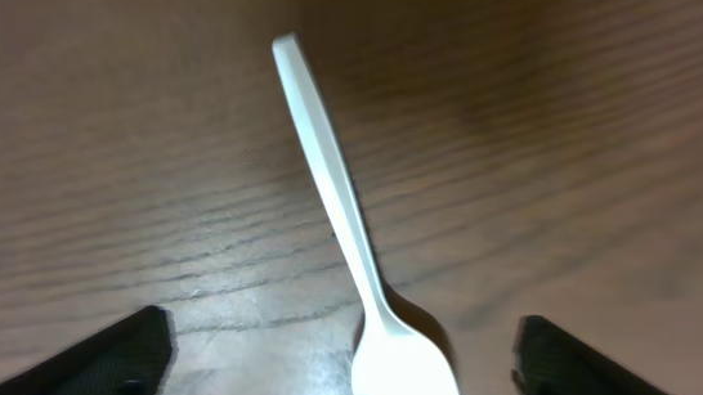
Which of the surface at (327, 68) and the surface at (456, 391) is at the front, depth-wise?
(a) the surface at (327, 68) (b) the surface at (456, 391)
a
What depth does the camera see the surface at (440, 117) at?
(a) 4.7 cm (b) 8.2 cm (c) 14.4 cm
c
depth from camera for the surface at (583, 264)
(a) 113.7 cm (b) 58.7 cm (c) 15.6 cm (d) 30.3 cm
c
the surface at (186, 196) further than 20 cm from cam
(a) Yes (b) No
b
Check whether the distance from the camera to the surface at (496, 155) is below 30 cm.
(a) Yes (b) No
a
